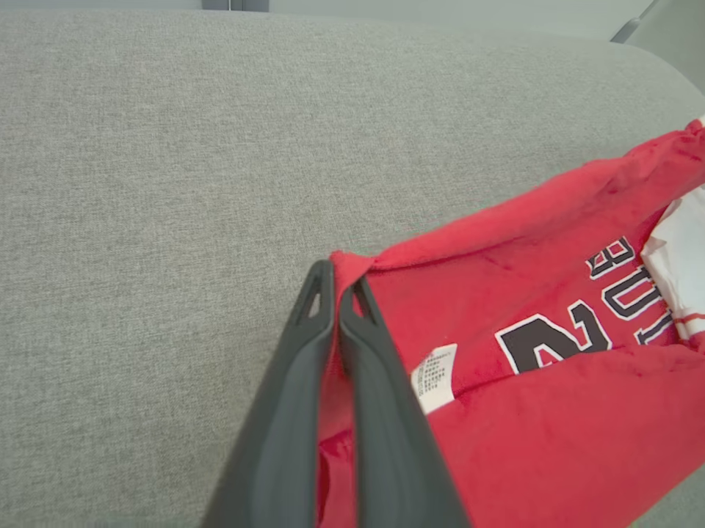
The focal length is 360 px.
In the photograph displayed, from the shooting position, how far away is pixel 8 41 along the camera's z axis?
8.28 inches

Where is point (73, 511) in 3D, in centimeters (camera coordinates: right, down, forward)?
(-11.3, 10.1, 13.2)

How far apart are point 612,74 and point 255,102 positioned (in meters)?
0.416

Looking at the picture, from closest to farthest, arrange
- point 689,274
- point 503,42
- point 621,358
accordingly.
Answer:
point 621,358 → point 689,274 → point 503,42

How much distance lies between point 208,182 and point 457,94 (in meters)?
0.219

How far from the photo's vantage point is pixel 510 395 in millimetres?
193

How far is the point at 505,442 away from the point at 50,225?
25.6 centimetres

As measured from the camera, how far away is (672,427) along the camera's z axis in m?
0.220

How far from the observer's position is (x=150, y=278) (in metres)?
0.172

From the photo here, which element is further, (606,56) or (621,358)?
(606,56)

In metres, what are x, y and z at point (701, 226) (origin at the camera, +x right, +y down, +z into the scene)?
(0.279, -0.030, 0.292)

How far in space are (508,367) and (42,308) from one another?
9.46 inches

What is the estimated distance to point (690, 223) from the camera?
289 mm

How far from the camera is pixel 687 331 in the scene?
9.64 inches

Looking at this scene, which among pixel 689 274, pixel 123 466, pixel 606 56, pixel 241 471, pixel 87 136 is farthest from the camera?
pixel 606 56

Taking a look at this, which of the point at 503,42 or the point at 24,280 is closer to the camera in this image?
the point at 24,280

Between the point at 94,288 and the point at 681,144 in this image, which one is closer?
the point at 94,288

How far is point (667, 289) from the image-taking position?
0.852 ft

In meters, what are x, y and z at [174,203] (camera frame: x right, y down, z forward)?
(-0.099, -0.034, 0.190)

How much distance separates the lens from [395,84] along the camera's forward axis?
0.285 metres

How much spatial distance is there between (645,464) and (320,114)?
0.952 feet

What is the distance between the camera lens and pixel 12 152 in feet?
0.580

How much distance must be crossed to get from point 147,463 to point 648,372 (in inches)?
11.12
